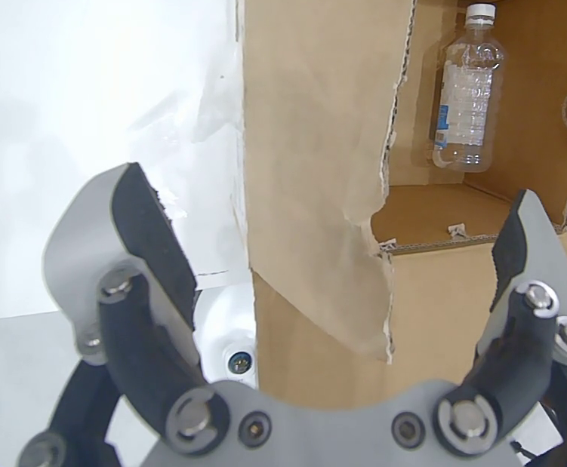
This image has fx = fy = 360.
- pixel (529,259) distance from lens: 86 mm
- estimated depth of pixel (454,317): 276 mm
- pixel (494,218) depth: 328 mm
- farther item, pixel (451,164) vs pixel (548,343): Pixel (451,164)
